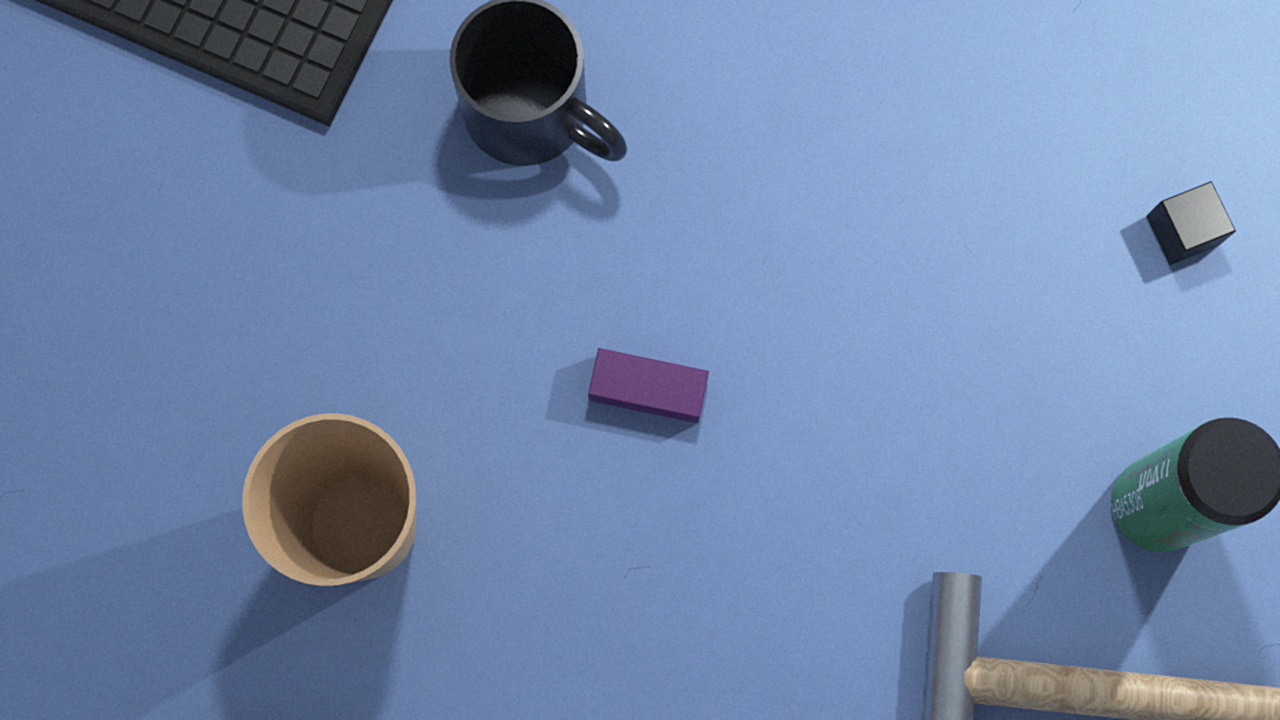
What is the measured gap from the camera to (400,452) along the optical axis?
909mm

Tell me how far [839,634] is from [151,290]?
0.432m

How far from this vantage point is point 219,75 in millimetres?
1057

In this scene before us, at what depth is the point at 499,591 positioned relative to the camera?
3.310ft

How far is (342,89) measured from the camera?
1.055 m

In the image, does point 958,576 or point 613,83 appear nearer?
point 958,576

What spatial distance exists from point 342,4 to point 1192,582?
581 mm

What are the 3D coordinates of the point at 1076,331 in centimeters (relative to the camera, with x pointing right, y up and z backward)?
(24.7, 1.6, -104.1)

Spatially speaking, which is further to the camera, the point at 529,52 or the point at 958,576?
the point at 529,52

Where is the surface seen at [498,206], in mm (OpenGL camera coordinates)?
(-81, 88, -1054)

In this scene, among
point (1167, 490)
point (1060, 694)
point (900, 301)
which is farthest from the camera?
point (900, 301)

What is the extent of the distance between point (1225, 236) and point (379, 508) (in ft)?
1.621

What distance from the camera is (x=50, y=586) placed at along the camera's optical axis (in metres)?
1.008

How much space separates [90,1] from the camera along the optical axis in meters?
1.063

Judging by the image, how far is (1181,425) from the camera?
3.379 feet

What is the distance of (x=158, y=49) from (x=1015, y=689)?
0.601m

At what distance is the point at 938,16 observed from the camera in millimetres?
1079
